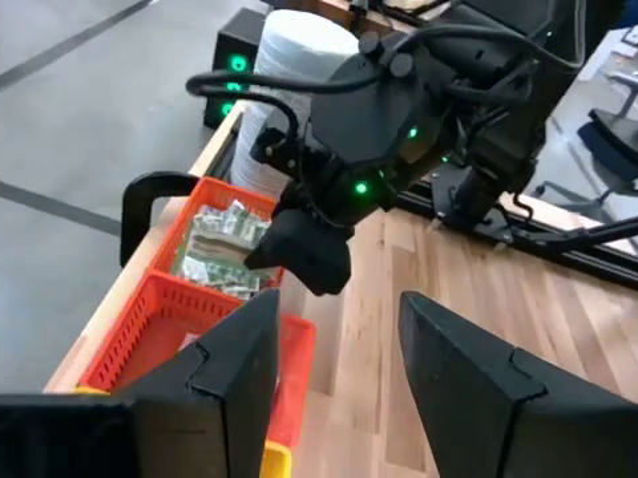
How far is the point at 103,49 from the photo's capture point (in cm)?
243.6

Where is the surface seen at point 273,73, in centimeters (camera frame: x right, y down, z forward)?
(-4.8, -17.1, 44.4)

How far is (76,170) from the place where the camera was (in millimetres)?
1655

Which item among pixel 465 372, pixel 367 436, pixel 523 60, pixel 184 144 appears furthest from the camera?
pixel 184 144

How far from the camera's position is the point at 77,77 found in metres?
2.140

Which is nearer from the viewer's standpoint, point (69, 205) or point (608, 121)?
point (69, 205)

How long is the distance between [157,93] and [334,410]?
227.3cm

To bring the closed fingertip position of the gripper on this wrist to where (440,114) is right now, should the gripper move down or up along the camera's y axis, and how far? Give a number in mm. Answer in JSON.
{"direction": "up", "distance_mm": 98}

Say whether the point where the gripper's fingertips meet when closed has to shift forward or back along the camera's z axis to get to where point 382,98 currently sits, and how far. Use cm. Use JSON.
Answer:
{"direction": "forward", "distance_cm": 13.3}

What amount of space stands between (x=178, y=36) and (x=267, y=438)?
3140 millimetres

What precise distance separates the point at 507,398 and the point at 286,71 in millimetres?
426

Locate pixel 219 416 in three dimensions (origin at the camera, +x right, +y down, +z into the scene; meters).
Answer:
(-0.013, 0.023, 0.055)

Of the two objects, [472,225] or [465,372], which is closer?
[465,372]

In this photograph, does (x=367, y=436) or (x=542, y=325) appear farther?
(x=542, y=325)

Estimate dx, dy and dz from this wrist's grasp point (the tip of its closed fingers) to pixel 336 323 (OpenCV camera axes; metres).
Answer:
(0.012, 0.070, 0.350)

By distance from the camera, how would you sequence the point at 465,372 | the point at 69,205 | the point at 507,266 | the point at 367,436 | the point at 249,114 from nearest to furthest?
the point at 465,372
the point at 367,436
the point at 249,114
the point at 507,266
the point at 69,205

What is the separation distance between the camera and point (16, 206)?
1.438m

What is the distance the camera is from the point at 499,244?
0.658 meters

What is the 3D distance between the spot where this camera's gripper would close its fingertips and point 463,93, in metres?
0.211

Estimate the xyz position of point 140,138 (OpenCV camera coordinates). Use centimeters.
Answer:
(-81.7, -45.8, 193.8)

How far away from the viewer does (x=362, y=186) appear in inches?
12.53

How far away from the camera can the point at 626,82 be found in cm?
265.7

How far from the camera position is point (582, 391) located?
0.061 m

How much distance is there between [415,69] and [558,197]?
2308 millimetres

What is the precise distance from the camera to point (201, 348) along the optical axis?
0.072m

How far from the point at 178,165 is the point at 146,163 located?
0.133m

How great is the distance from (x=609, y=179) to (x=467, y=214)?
1.716m
